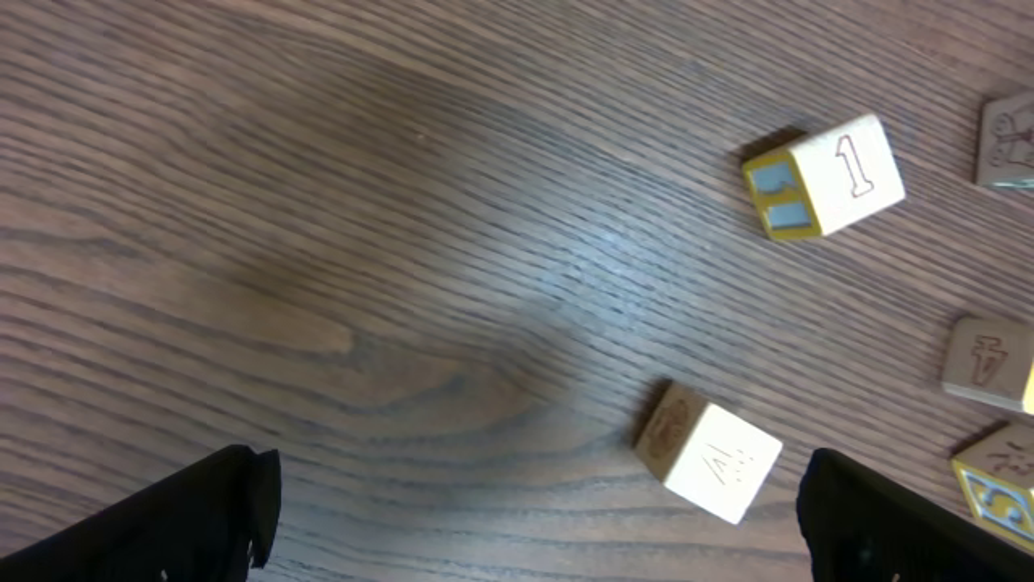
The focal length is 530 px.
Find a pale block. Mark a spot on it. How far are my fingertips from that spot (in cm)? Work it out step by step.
Where the fingertips would meet: at (512, 478), depth ~ 9.5 cm
Pale block: at (705, 451), depth ~ 16.1 cm
Ahead = object depth - fingertip depth = 16.1 - 9.5 = 6.6 cm
Right of the fingertips ~ 5.9 cm
Down from the fingertips ~ 1.5 cm
Total distance = sqrt(ahead**2 + right**2 + down**2) = sqrt(6.6**2 + 5.9**2 + 1.5**2) = 9.0 cm
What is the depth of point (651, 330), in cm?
18.9
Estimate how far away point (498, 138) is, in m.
0.178
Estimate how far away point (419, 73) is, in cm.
17.4
